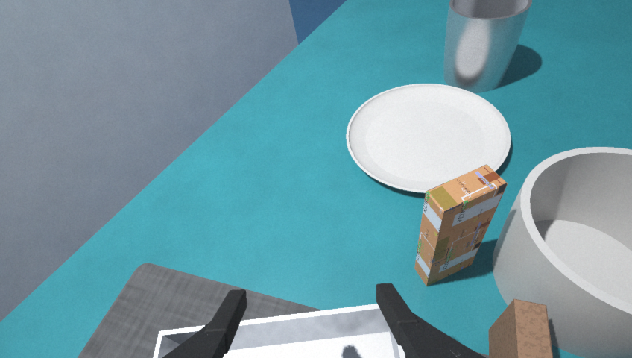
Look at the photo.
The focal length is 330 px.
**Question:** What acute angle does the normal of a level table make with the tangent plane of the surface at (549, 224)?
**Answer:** 89 deg

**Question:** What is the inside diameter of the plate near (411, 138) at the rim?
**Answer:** 149 mm

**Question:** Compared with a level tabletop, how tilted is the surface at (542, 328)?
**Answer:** 0 deg

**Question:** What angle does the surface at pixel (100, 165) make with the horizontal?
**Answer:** 90 deg

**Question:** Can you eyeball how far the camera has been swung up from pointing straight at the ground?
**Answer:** 40 deg

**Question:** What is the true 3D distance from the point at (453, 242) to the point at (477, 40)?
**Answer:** 221 mm

